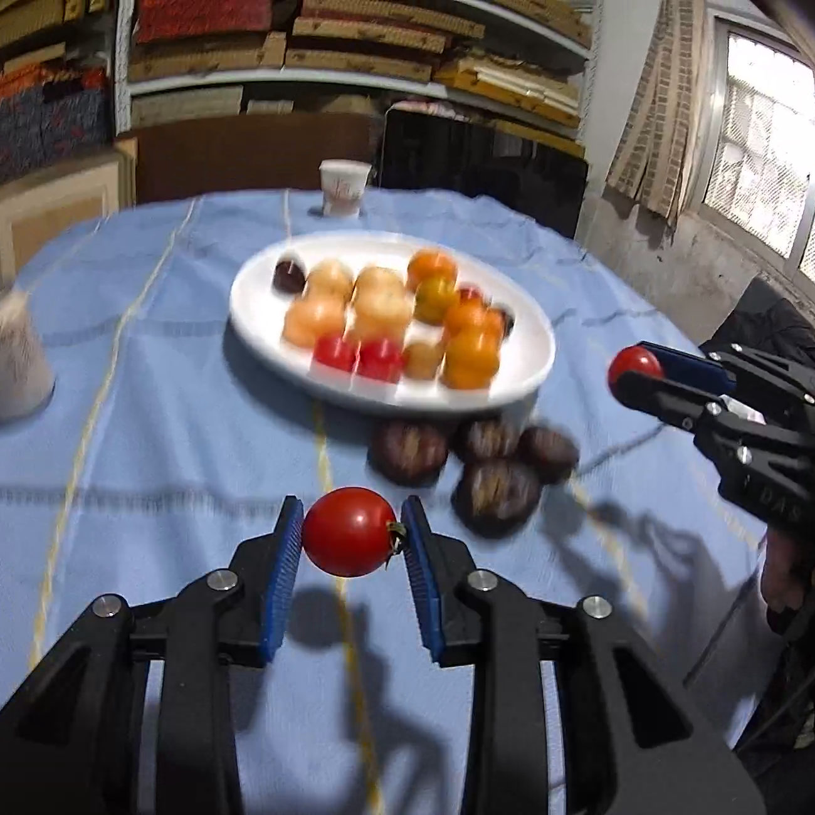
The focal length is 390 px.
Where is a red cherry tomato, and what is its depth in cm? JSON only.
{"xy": [343, 533], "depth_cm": 10.8}
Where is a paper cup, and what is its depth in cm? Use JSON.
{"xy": [343, 179], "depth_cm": 47.1}
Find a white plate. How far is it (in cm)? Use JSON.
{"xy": [256, 304], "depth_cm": 28.5}
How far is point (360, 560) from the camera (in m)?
0.108
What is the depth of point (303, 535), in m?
0.116
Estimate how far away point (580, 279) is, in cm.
46.9
